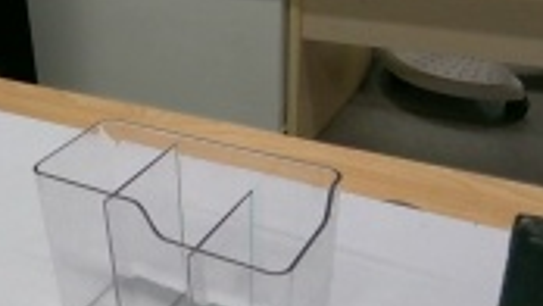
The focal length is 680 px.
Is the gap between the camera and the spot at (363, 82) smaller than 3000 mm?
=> yes
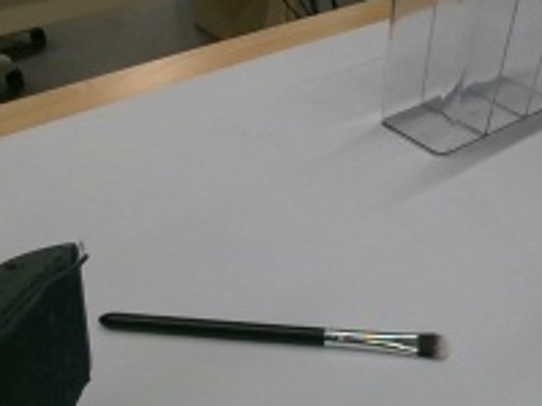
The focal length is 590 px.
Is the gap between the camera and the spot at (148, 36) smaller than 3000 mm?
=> yes
